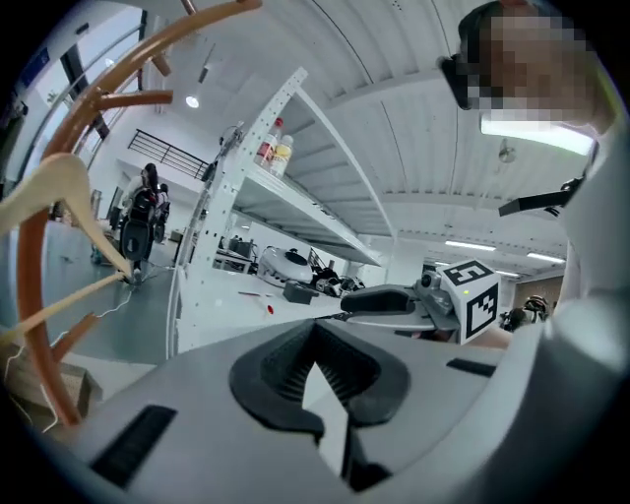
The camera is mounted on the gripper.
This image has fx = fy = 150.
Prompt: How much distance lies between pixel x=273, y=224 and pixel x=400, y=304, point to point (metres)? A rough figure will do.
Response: 1.1 m

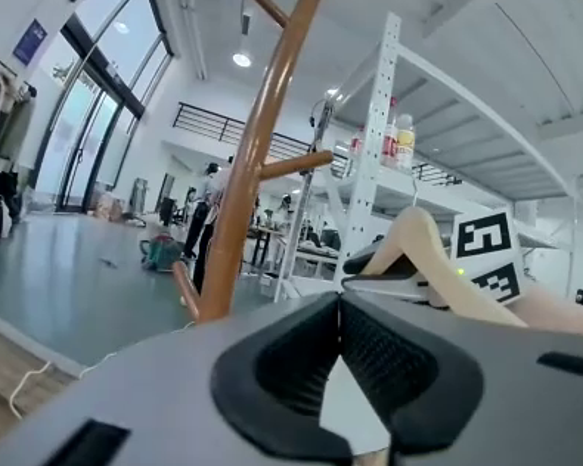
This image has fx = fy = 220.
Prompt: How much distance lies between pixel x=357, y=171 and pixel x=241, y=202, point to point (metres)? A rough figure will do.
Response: 0.3 m

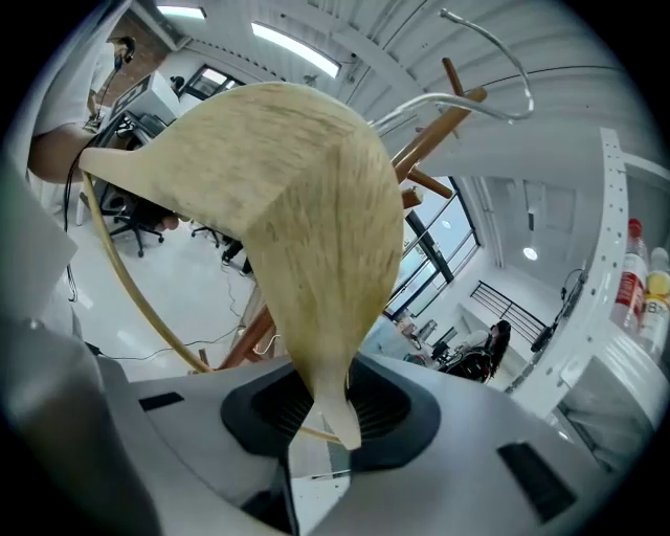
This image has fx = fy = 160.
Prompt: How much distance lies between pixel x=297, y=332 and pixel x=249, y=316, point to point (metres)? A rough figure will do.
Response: 1.8 m

